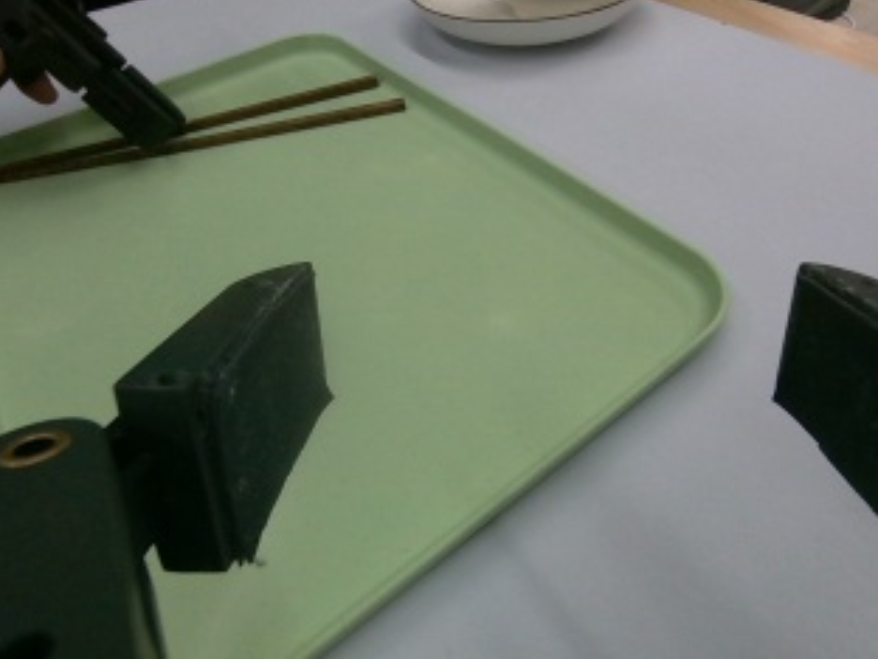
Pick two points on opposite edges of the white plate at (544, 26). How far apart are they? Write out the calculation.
True size ≈ 14.1 cm
Edge pixels: (423, 14), (626, 14)
Apparent size = 626 - 423 = 203 px
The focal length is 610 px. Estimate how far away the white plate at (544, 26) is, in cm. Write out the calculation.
Depth = focal length × true size / apparent size = 610 × 14.1 / 203 = 42.4 cm
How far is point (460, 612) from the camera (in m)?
0.179
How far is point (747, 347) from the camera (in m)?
0.240
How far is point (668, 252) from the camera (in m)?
0.268
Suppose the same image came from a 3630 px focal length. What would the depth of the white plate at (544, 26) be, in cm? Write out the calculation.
Depth = focal length × true size / apparent size = 3630 × 14.1 / 203 = 252.1 cm
